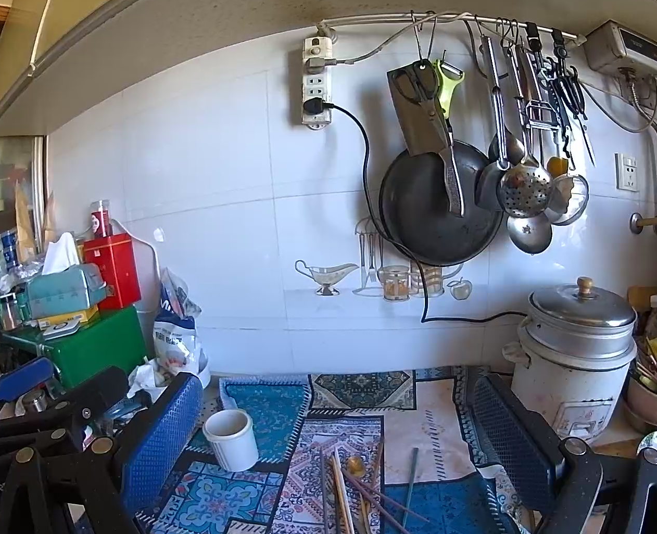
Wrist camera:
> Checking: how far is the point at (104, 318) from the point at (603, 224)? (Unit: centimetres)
119.0 cm
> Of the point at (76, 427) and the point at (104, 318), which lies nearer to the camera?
the point at (76, 427)
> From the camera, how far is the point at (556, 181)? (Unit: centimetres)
46.0 cm
